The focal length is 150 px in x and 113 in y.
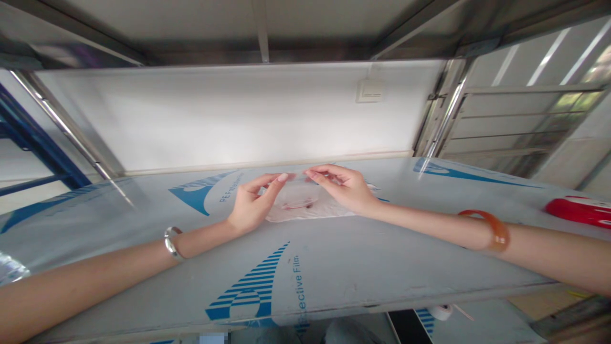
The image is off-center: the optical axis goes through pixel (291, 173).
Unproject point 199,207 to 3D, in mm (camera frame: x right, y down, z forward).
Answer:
(-189, 94, 313)

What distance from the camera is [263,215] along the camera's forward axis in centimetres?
21.0

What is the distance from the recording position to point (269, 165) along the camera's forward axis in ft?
2.046

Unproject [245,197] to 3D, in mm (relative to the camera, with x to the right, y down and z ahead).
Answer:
(-62, 44, 208)

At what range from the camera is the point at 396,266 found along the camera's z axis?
168mm

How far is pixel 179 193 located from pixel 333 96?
64.3 centimetres

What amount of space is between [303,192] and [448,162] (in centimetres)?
56.3

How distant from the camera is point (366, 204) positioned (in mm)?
208

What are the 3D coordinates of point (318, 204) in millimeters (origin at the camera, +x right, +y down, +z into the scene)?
(52, 82, 295)

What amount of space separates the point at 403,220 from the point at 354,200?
69 mm

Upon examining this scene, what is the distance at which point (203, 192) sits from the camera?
0.380 meters

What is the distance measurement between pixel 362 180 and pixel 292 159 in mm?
428

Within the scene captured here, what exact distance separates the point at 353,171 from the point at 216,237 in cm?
21.9

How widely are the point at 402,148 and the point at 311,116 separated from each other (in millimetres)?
443

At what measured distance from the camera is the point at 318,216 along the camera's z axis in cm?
25.9

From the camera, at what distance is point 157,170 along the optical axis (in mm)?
564

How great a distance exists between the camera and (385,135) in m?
0.638

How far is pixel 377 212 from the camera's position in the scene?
20.5cm
